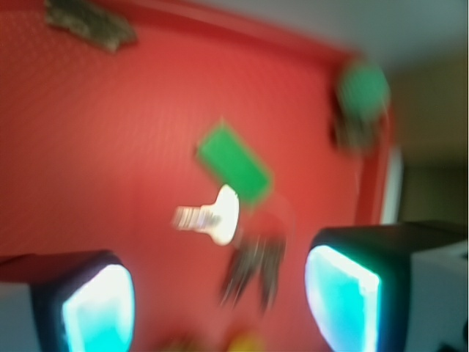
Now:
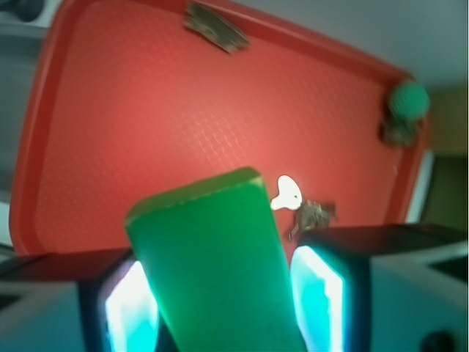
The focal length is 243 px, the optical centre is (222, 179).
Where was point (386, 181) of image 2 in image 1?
[346, 192]
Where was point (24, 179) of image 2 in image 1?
out of view
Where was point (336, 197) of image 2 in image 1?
[284, 223]
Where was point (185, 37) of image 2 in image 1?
[50, 39]
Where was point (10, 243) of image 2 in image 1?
out of view
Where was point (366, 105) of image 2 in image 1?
[309, 100]
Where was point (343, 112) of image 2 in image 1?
[279, 112]
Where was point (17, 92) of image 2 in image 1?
out of view
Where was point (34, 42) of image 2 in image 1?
out of view
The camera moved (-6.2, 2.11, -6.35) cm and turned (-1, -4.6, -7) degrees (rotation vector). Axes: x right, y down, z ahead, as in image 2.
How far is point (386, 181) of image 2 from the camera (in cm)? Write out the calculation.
Same point in image 1: (346, 192)
Lens distortion: too large to triangulate
Estimated depth: about 27.4 cm
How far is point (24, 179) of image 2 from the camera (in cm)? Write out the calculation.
Same point in image 1: out of view, so can't triangulate
Estimated depth: about 21.2 cm
